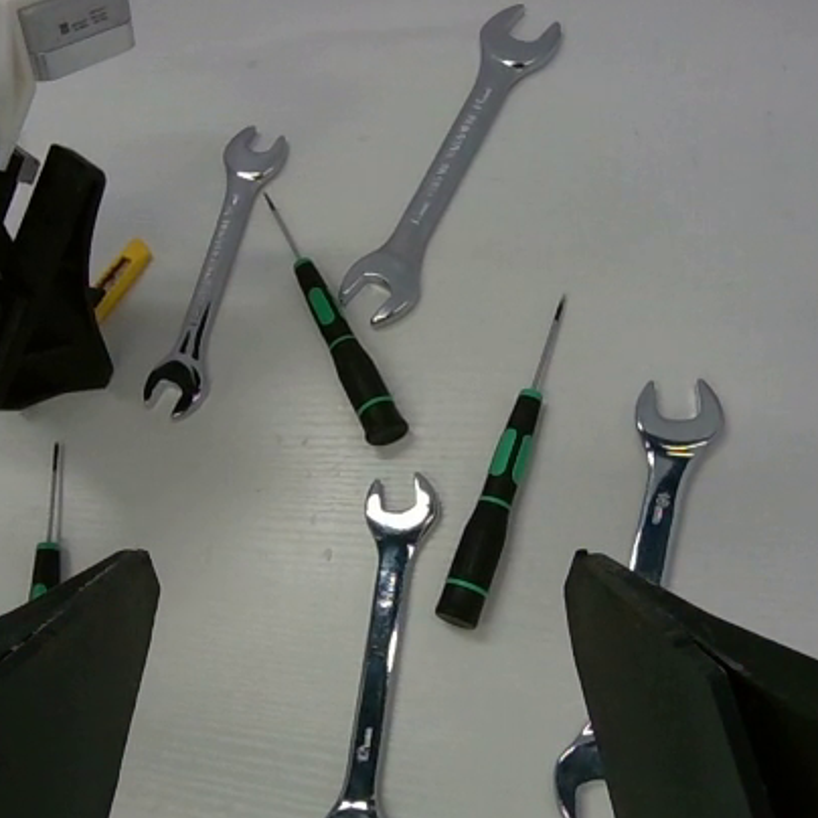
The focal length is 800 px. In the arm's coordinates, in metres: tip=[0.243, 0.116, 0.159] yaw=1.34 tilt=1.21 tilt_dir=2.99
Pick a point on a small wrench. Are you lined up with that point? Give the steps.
Small wrench: pixel (381, 667)
Going straight down, the gripper lands at: (449, 657)
Gap right in the picture ≈ -0.025 m
Gap up in the picture ≈ -0.004 m
Picture right, in the arm's axes = (cos(yaw), sin(yaw)) = (cos(1.34), sin(1.34)) = (0.229, 0.973)
Picture up, in the arm's axes = (-sin(yaw), cos(yaw)) = (-0.973, 0.229)
Move = gap right · picture right + gap up · picture up = -0.025 · (0.229, 0.973) + (-0.004) · (-0.973, 0.229) = (-0.002, -0.025) m
Goal = tip + move = (0.243, 0.116) + (-0.002, -0.025) = (0.241, 0.091) m
Length of the move = √((-0.002)² + (-0.025)²) = 0.025 m
Lined up (within 0.02 m)? 0.025 ≥ 0.02, so no
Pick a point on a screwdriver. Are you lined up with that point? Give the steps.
Screwdriver: pixel (495, 503)
Going straight down, the gripper lands at: (449, 657)
Gap right in the picture ≈ 0.020 m
Gap up in the picture ≈ 0.055 m
Picture right, in the arm's axes = (cos(yaw), sin(yaw)) = (cos(1.34), sin(1.34)) = (0.229, 0.973)
Picture up, in the arm's axes = (-sin(yaw), cos(yaw)) = (-0.973, 0.229)
Move = gap right · picture right + gap up · picture up = 0.020 · (0.229, 0.973) + 0.055 · (-0.973, 0.229) = (-0.049, 0.032) m
Goal = tip + move = (0.243, 0.116) + (-0.049, 0.032) = (0.194, 0.148) m
Length of the move = √((-0.049)² + 0.032²) = 0.059 m
Lined up (within 0.02 m)? 0.059 ≥ 0.02, so no
